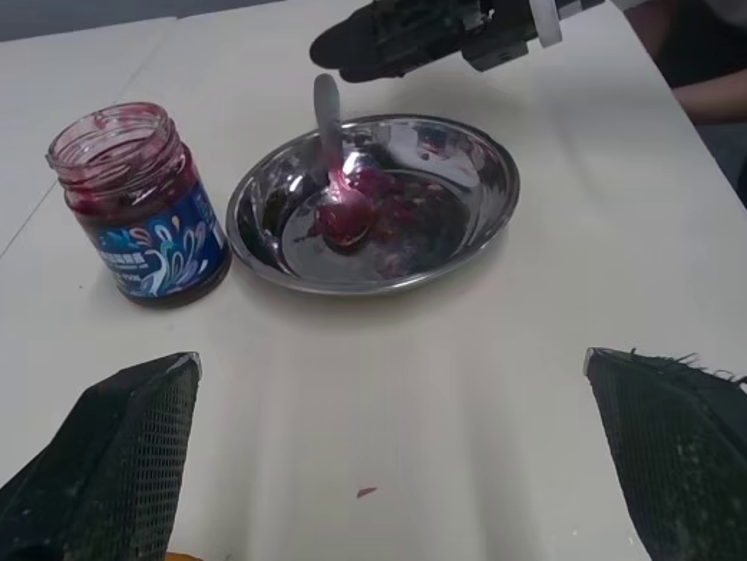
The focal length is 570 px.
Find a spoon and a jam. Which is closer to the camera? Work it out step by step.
Spoon: pixel (343, 210), depth ≈ 28.6 cm
Jam: pixel (124, 165), depth ≈ 22.2 cm
Compare the depths: 22.2 < 28.6
Closer to the camera: jam
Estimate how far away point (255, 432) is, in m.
0.22
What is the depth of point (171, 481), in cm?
8.7
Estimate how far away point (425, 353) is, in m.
0.23
